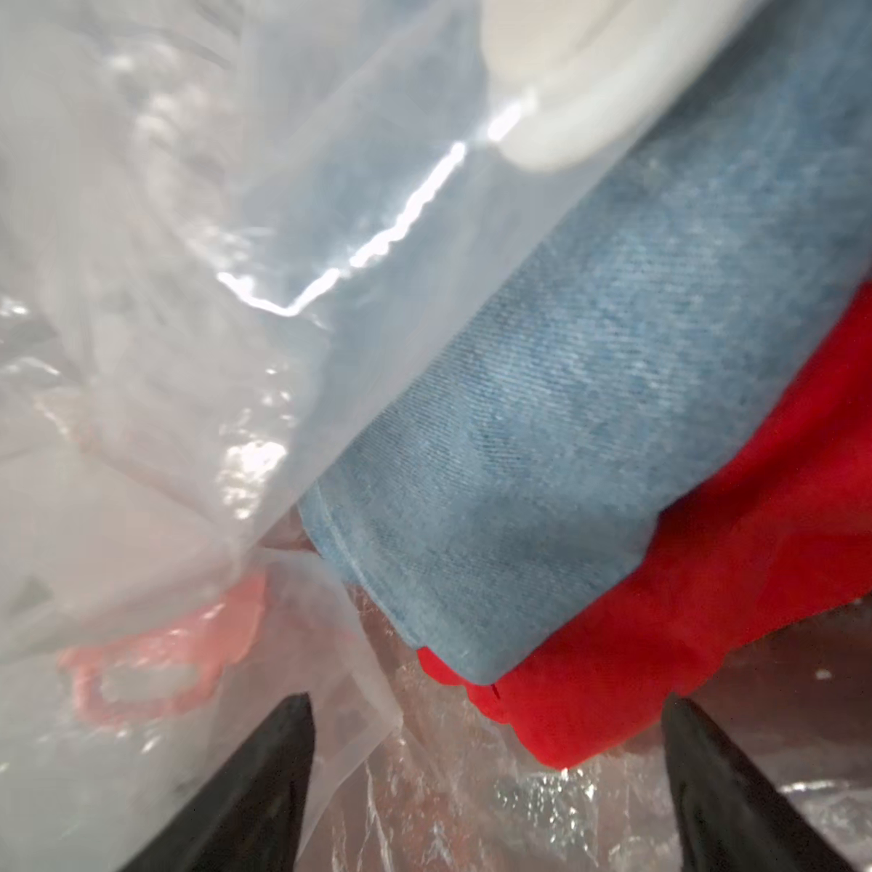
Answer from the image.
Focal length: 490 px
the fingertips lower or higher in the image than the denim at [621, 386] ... lower
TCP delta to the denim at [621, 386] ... right 24 millimetres, up 56 millimetres, forward 21 millimetres
